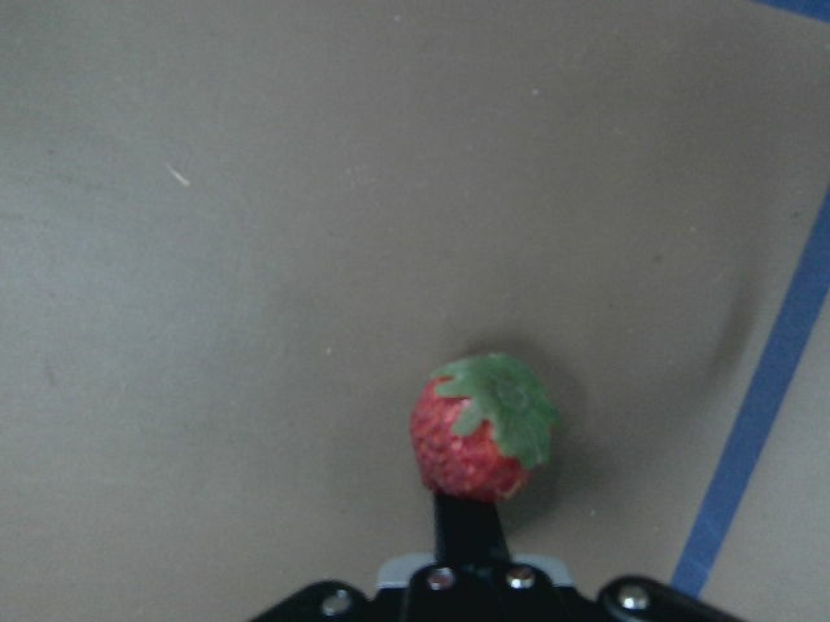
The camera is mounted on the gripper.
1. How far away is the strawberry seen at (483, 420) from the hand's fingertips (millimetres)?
47
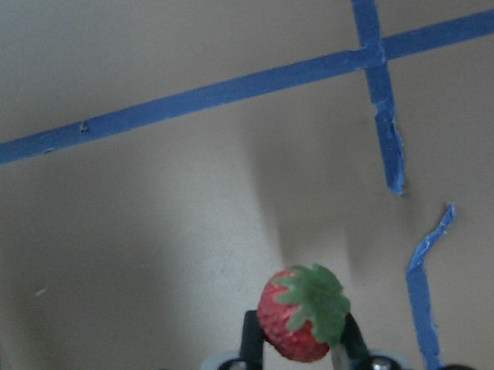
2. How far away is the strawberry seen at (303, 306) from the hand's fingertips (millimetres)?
36
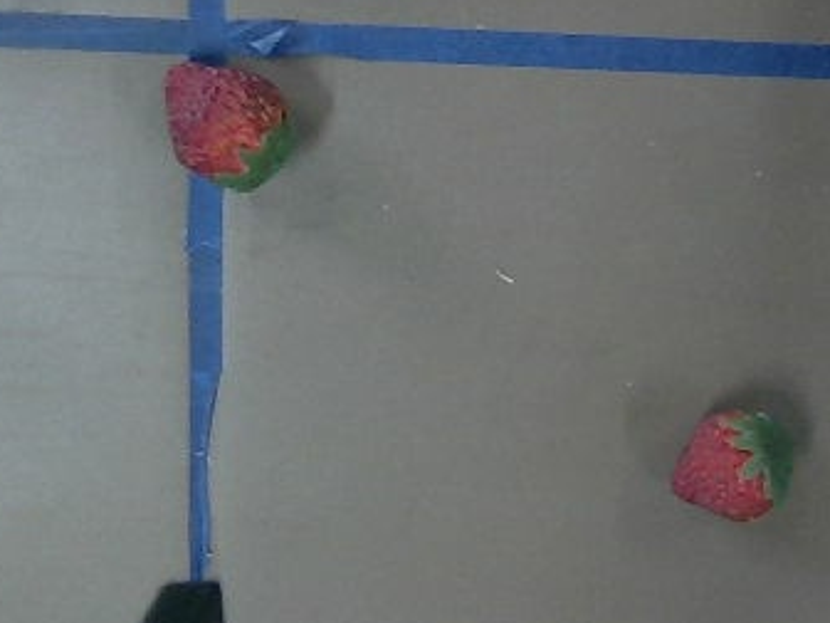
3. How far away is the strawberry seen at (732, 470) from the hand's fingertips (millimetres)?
179
